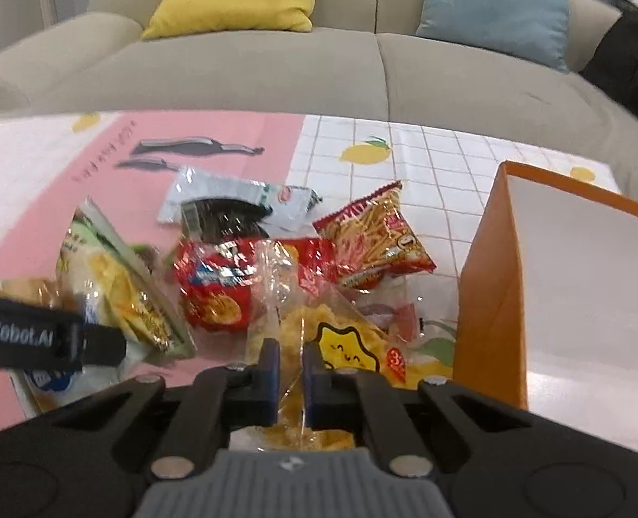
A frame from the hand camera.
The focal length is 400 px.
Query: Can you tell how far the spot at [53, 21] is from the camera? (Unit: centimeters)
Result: 209 cm
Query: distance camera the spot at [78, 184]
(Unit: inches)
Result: 16 in
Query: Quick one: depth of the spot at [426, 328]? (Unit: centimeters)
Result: 29 cm
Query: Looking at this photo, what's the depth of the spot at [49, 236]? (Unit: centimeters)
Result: 35 cm
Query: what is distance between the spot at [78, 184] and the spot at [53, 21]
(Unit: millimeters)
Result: 2832 mm
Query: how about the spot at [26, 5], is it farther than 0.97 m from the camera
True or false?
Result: true
